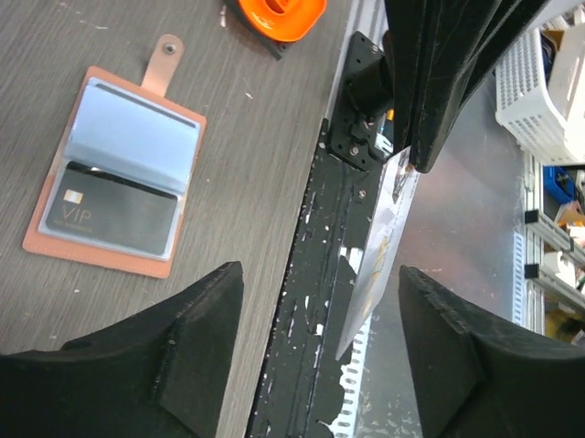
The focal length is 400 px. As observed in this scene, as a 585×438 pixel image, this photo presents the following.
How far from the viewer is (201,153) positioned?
39.0 centimetres

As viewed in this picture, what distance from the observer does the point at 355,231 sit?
482 millimetres

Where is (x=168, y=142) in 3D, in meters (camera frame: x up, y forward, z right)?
(0.068, 0.360, -0.109)

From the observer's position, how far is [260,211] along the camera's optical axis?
16.35 inches

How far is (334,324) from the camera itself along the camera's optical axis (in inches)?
17.27

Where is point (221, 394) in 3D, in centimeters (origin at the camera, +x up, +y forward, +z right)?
(-5.4, 12.3, -2.2)

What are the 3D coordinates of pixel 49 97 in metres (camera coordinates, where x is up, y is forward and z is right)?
(0.096, 0.325, -0.190)

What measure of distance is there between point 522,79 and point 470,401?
0.774m

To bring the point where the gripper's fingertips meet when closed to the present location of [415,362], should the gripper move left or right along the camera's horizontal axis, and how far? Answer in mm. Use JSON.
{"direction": "right", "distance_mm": 28}

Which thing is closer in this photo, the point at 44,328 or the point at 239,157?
the point at 44,328

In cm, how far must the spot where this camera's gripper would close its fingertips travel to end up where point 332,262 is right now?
30.9

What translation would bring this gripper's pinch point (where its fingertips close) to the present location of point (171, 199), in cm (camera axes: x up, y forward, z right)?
(3.6, 20.4, -11.4)

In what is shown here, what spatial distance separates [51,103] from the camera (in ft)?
1.065

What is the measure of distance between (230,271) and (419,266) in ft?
1.494

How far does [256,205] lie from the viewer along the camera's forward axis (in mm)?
414

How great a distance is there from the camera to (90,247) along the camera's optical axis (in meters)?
0.316

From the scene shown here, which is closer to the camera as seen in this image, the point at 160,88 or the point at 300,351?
the point at 160,88

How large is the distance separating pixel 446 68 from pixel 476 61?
0.035 meters

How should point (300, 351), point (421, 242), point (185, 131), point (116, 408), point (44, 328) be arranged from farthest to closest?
point (421, 242), point (300, 351), point (185, 131), point (44, 328), point (116, 408)

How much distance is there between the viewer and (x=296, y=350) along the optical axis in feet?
1.337

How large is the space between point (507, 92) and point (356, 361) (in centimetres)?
59.0

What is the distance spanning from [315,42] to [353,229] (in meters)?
0.248

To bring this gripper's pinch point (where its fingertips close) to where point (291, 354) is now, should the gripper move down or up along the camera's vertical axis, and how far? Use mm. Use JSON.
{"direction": "down", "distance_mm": 120}

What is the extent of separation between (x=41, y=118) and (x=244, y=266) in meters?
0.206

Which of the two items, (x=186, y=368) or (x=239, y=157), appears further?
(x=239, y=157)

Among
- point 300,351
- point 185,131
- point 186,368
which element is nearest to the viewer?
point 186,368

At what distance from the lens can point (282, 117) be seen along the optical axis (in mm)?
455
